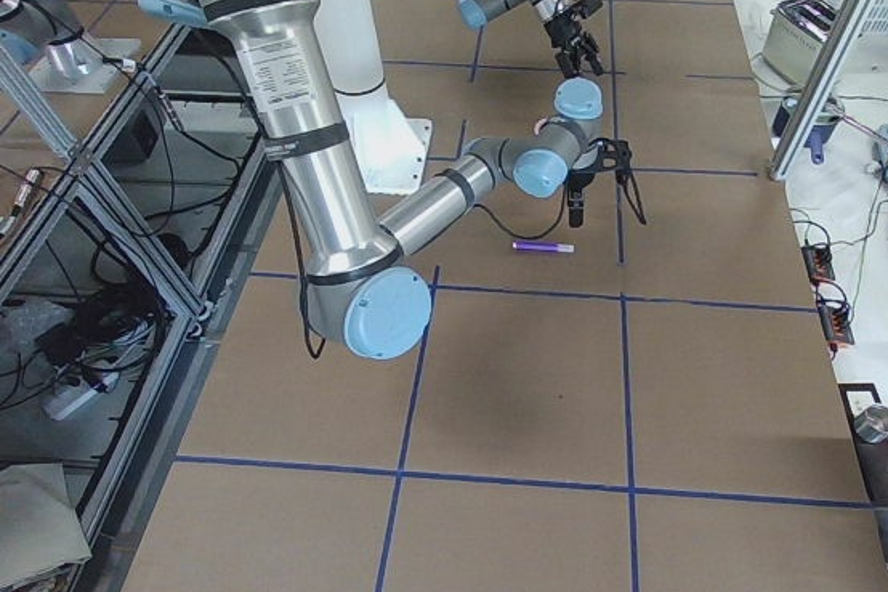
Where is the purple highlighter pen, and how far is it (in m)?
(555, 247), 1.311 m
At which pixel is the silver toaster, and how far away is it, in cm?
(799, 28), 174.4 cm
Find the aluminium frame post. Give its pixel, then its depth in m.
(839, 61), 1.170 m
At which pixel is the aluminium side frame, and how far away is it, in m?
(127, 233), 1.749 m
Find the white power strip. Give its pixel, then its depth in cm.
(74, 398), 188.0 cm
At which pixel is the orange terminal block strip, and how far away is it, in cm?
(834, 316), 129.3 cm
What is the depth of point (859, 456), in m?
1.05
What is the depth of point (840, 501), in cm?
99.5
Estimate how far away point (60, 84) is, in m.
1.70
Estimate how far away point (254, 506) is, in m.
0.99
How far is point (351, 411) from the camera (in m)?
1.09
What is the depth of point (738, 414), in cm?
109.0
